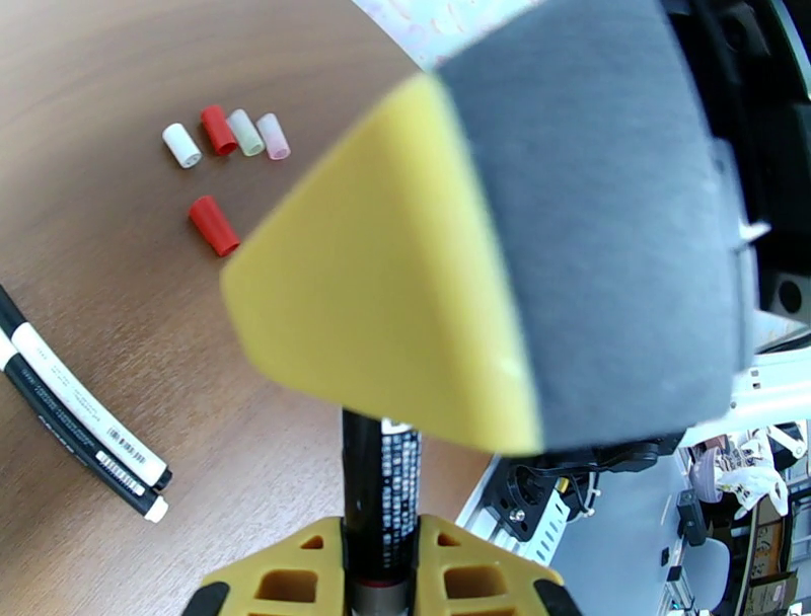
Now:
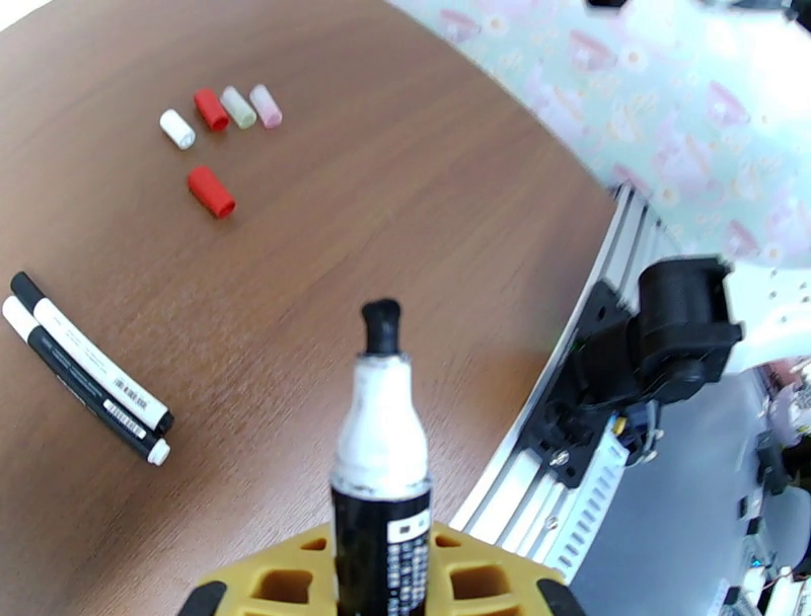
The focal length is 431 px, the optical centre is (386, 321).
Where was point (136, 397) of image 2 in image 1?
[133, 451]
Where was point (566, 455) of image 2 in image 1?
[522, 513]
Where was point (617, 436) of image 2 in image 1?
[561, 494]
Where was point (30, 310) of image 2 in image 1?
[9, 335]
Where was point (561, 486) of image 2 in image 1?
[514, 540]
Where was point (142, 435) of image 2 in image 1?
[140, 491]
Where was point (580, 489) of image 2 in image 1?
[530, 542]
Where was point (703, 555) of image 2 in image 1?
[629, 598]
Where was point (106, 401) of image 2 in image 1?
[99, 453]
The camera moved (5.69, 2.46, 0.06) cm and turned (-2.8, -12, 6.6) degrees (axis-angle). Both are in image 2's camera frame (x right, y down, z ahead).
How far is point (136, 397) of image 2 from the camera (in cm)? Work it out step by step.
Match in image 1: (133, 451)
Lens distortion: too large to triangulate
Estimated depth ≈ 19.6 cm
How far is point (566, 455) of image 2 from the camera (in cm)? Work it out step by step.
Match in image 1: (522, 513)
Lens distortion: too large to triangulate
Estimated depth ≈ 28.6 cm
